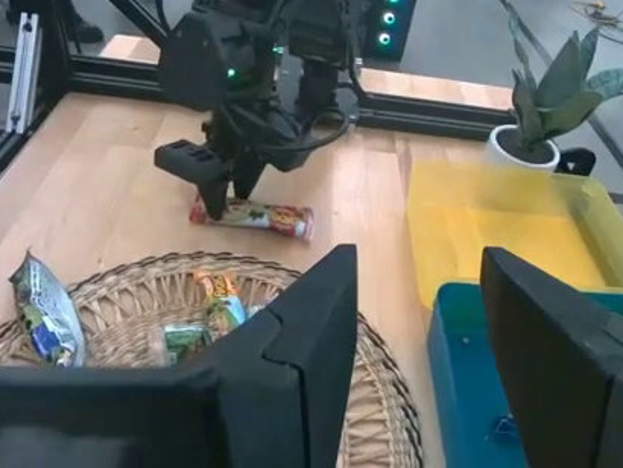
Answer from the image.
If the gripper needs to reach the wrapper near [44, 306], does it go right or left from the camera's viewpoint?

left

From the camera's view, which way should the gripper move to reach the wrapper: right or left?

left

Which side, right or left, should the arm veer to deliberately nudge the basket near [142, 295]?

left

